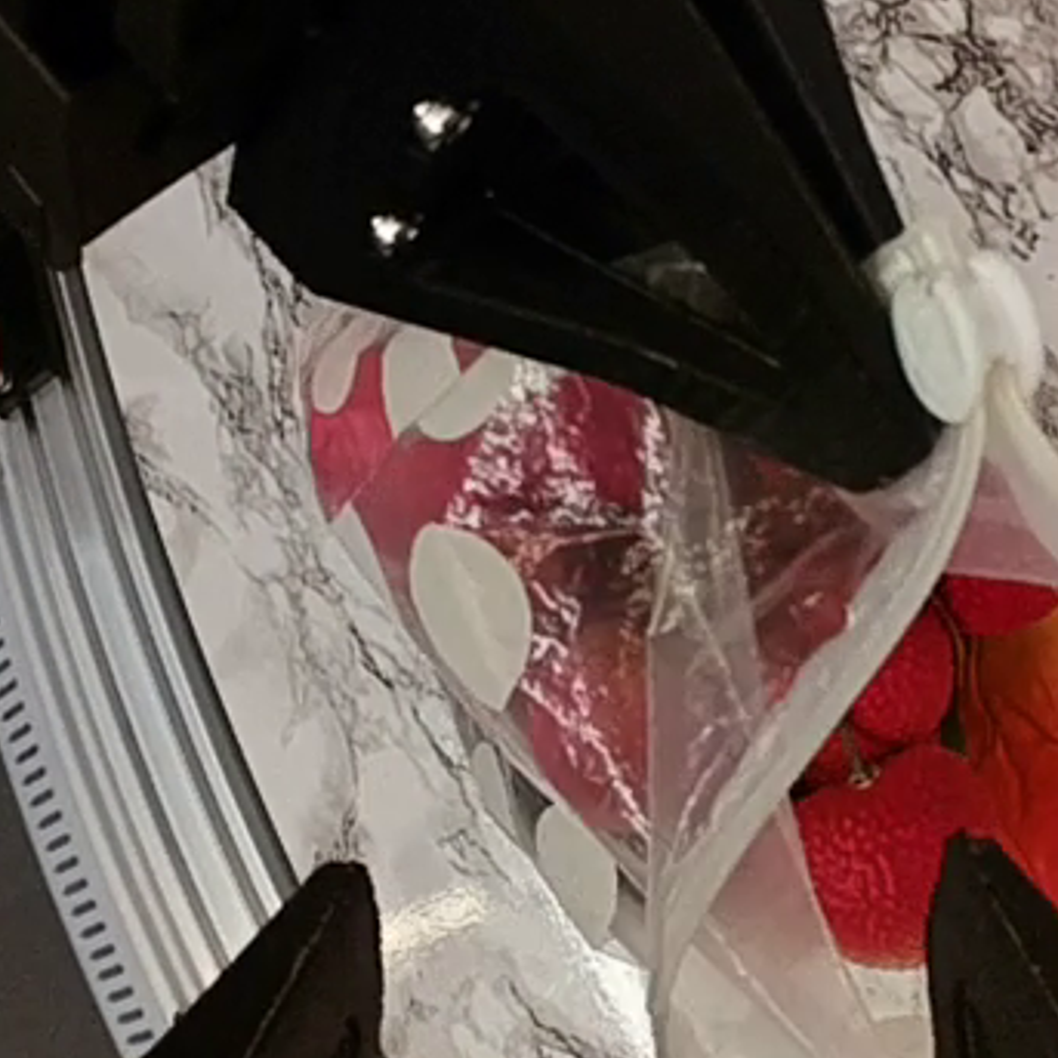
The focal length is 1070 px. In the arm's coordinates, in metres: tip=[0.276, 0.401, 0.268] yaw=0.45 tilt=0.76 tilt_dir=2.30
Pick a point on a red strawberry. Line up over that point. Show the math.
Red strawberry: pixel (874, 837)
Going straight down, the gripper lands at: (836, 731)
Offset right in the picture: about 0.018 m
Offset up in the picture: about -0.009 m
Picture right, in the arm's axes = (cos(yaw), sin(yaw)) = (cos(0.45), sin(0.45)) = (0.900, 0.435)
Picture up, in the arm's axes = (-sin(yaw), cos(yaw)) = (-0.435, 0.900)
Move = offset right * picture right + offset up * picture up = 0.018 * (0.900, 0.435) + (-0.009) * (-0.435, 0.900) = (0.020, 0.000) m
Target = tip + move = (0.276, 0.401) + (0.020, 0.000) = (0.296, 0.401) m
Distance to move = sqrt(0.020^2 + 0.000^2) = 0.02000 m
Lined up to begin with (within 0.02 m)? 0.02000 >= 0.02, so no
